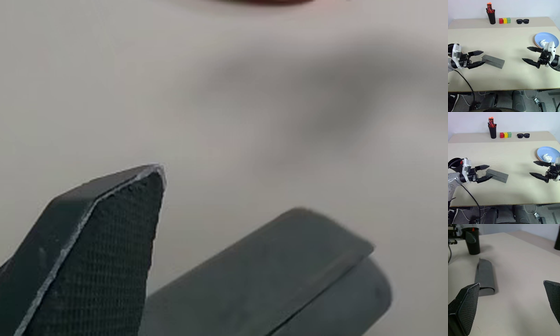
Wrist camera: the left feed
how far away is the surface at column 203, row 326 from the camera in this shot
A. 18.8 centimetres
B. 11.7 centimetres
A. 18.8 centimetres
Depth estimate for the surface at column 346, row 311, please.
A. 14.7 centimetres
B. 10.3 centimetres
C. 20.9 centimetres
C. 20.9 centimetres
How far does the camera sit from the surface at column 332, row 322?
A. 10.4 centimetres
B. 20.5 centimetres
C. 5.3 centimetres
B. 20.5 centimetres
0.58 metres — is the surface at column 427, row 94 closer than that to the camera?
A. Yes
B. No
A. Yes
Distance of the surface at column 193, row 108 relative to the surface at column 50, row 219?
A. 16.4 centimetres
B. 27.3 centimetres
B. 27.3 centimetres
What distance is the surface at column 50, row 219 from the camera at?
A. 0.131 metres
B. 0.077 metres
B. 0.077 metres
